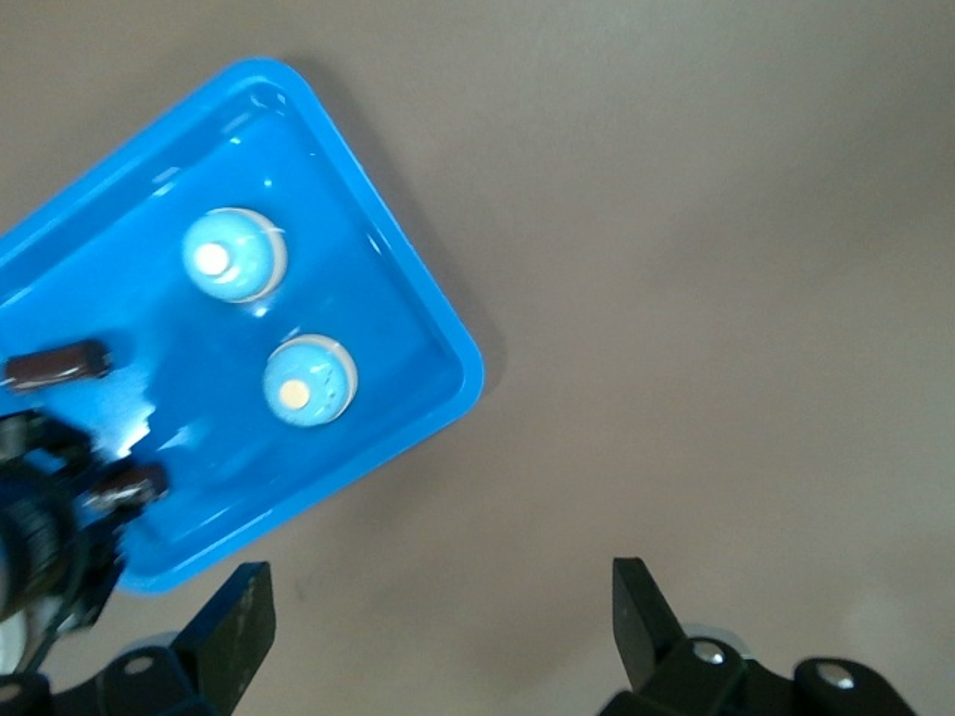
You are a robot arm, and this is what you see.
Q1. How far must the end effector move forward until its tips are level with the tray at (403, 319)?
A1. Roughly 0.262 m ahead of the tips.

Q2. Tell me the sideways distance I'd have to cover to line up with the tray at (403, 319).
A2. 0.042 m left.

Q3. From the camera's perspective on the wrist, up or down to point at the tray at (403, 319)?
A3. Should be up.

